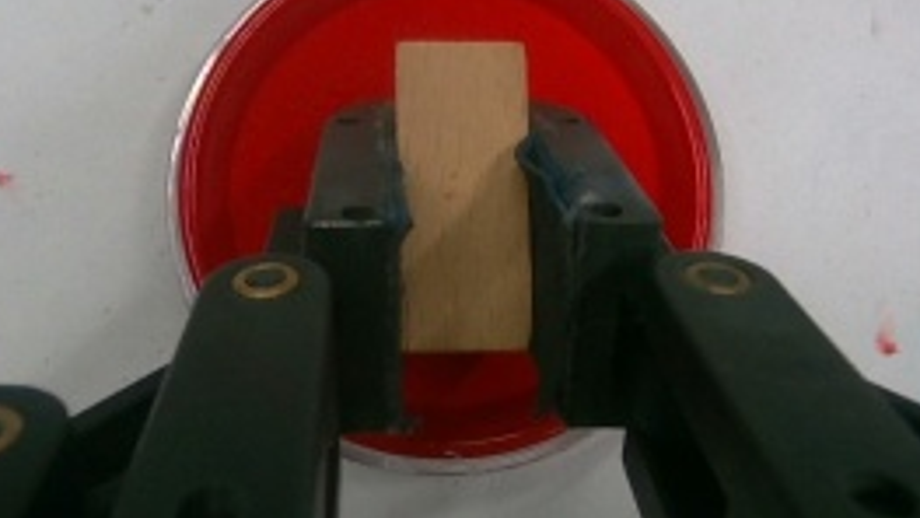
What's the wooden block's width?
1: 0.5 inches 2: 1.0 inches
1
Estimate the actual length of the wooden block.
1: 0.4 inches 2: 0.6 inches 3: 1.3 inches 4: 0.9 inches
3
